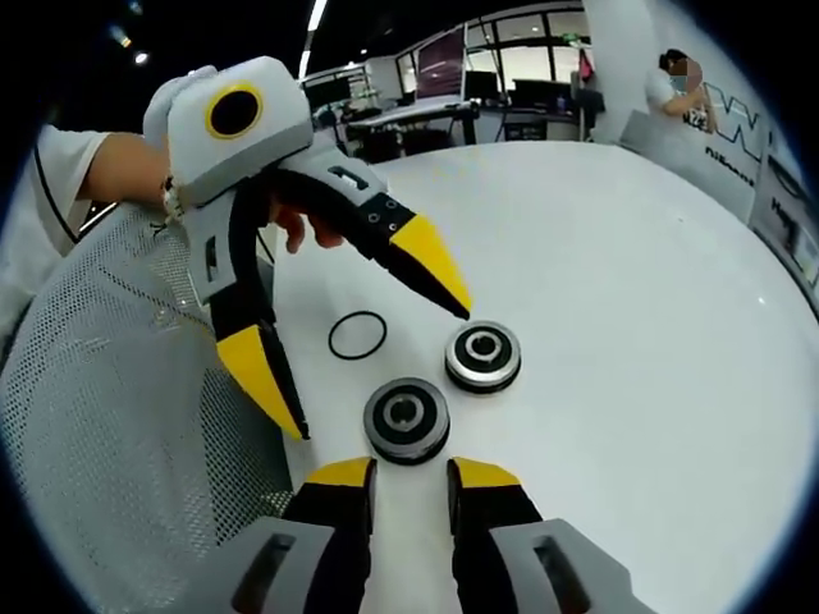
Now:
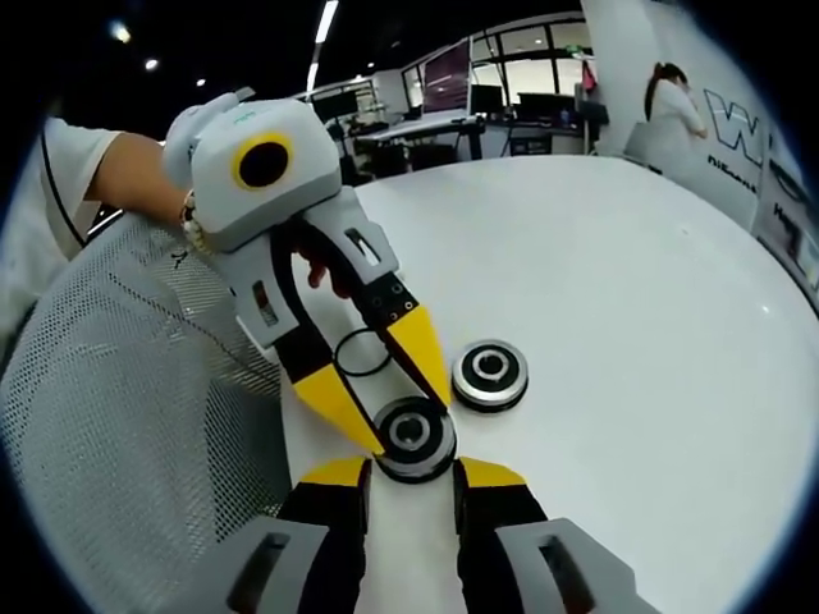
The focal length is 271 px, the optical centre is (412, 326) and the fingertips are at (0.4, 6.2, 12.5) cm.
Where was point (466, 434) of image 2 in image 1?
[459, 416]
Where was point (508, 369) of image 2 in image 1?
[501, 350]
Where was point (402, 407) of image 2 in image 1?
[396, 388]
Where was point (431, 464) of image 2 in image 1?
[424, 446]
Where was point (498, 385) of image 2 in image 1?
[491, 366]
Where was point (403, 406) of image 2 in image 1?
[397, 387]
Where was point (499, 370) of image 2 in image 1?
[492, 351]
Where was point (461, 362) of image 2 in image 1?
[454, 343]
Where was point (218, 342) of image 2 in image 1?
[211, 331]
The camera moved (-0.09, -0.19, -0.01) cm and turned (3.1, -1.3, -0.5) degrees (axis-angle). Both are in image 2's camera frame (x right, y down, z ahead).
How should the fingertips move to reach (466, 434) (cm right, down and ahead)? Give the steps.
Same point in image 1: (459, 416)
Lens distortion: small
Corrected for the turn = (459, 416) rotated by (-3.1, 1.3, 0.5) degrees = (465, 433)
Shift in x = 465 - 466 = -1 px, too small to triangulate
Depth ~ 13.3 cm
Right of the camera ~ 2.8 cm
Down from the camera ~ 5.7 cm
From the fingertips = (right, down, depth) - fingertips = (2.8, 5.7, 13.3) - (0.4, 6.2, 12.5) = (2.4, -0.5, 0.8) cm
If I closed now, would that point be between the fingertips? maybe
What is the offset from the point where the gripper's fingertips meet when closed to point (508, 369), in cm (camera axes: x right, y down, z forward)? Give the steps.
Same point in image 1: (501, 350)
Lens distortion: small
Corrected for the turn = (501, 350) rotated by (-3.1, 1.3, 0.5) degrees = (508, 366)
Shift in y = 366 - 369 = -3 px, too small to triangulate
Depth ~ 13.6 cm
Right of the camera ~ 5.1 cm
Down from the camera ~ 2.3 cm
From the fingertips = (right, down, depth) - fingertips = (5.1, 2.3, 13.6) - (0.4, 6.2, 12.5) = (4.7, -3.9, 1.1) cm
If I closed now, would that point be between the fingertips? no
